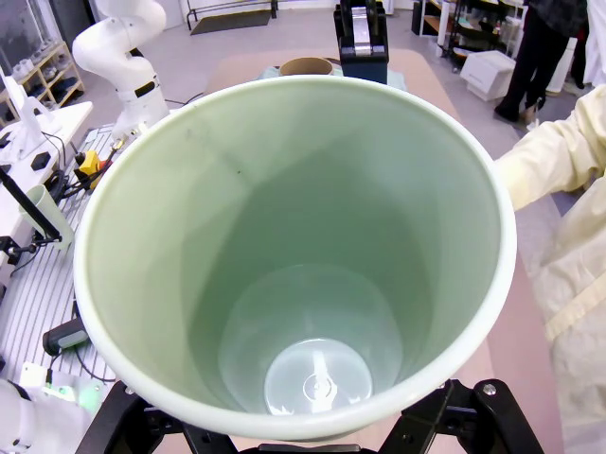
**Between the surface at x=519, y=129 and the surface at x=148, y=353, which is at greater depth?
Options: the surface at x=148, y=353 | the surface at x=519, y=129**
the surface at x=519, y=129

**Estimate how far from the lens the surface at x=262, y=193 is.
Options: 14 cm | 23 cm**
14 cm

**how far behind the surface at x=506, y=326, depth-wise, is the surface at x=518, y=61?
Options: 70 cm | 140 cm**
140 cm

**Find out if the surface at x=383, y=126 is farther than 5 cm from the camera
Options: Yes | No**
Yes

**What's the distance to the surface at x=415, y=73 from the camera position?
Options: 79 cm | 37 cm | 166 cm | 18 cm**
79 cm

